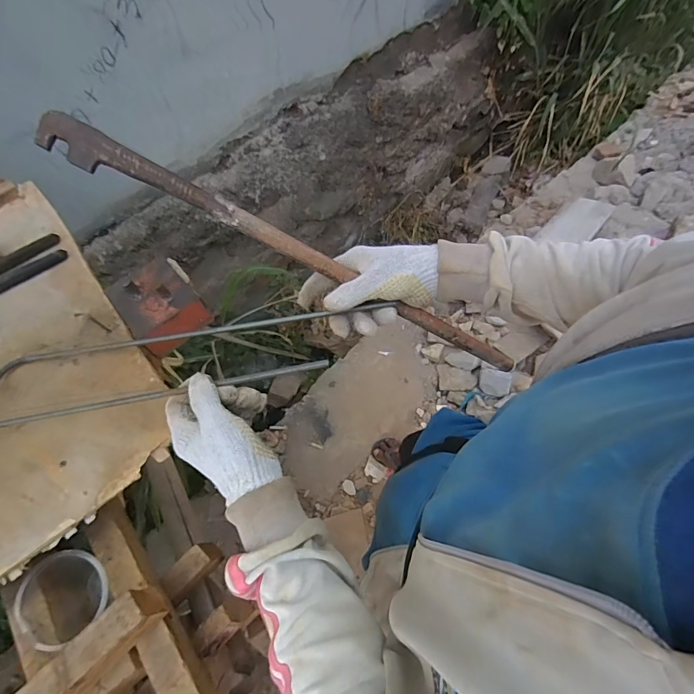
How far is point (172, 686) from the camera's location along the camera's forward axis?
41.1 cm

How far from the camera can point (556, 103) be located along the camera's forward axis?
2.242 m

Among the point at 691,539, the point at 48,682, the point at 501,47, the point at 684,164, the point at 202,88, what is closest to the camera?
the point at 691,539

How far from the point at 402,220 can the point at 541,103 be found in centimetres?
98.9

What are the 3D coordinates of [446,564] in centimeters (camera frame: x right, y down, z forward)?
(5.6, 12.1, 23.2)

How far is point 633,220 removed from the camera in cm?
159.1

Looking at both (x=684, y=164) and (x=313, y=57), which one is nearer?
(x=313, y=57)

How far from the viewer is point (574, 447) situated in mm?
219

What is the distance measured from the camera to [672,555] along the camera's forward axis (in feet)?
0.459

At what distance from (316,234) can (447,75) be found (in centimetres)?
95.4

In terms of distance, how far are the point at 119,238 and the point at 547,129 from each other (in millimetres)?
2312

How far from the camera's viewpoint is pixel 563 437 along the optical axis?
23.6 cm

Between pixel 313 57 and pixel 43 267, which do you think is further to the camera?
pixel 313 57

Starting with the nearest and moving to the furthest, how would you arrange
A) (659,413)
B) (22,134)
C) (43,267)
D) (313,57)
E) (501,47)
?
(659,413)
(43,267)
(22,134)
(313,57)
(501,47)

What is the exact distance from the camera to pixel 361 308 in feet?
1.568

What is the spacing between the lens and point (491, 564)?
193 millimetres

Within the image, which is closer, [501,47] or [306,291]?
[306,291]

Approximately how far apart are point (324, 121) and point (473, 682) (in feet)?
5.989

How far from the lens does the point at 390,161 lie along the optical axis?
2015 millimetres

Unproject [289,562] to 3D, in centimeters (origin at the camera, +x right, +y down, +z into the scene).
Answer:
(-4.8, 18.2, 34.9)

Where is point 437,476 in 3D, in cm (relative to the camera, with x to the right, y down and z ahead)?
(10.3, 14.9, 47.5)

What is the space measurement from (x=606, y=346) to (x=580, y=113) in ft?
8.585

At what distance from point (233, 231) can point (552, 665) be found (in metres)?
1.673
